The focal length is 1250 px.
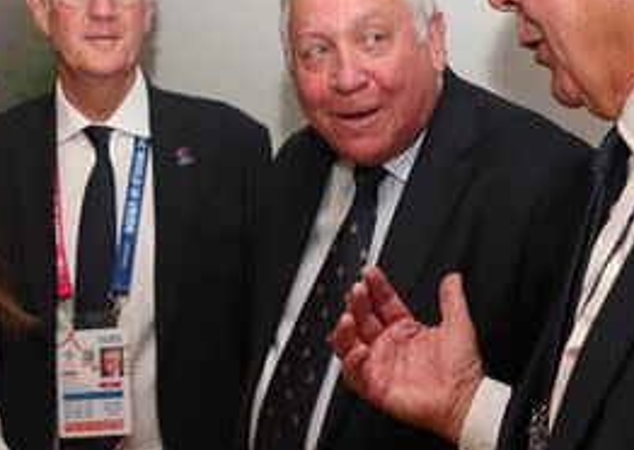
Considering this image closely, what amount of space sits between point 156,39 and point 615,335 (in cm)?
246

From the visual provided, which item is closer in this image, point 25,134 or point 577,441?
point 577,441

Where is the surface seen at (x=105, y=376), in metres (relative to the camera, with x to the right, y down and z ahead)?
(-0.41, 0.29, 2.39)

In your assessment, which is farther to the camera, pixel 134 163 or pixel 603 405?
pixel 134 163

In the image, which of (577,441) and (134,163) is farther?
(134,163)

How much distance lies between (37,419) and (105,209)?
17.7 inches

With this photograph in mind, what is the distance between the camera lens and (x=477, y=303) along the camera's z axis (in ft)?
6.79

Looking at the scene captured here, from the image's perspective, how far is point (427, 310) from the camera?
2.07 metres

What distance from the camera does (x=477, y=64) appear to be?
2639mm

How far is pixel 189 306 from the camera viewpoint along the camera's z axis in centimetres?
247

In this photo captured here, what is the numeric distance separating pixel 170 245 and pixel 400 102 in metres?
0.58

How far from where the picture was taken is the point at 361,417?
2067 millimetres

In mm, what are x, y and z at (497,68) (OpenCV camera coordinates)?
(371, -321, 2601)

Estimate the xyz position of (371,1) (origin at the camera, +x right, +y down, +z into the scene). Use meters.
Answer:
(0.10, -0.40, 2.26)

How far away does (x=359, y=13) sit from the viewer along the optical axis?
2251 mm

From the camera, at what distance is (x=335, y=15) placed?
7.42 feet

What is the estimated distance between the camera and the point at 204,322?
8.13 feet

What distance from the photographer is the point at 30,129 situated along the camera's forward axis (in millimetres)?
2613

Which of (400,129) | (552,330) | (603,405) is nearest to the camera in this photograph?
(603,405)

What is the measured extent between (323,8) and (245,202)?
0.49 meters

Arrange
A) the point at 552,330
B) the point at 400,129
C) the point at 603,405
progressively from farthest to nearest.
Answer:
1. the point at 400,129
2. the point at 552,330
3. the point at 603,405

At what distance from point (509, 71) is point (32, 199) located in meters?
1.01

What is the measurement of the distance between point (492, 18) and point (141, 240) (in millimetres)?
855
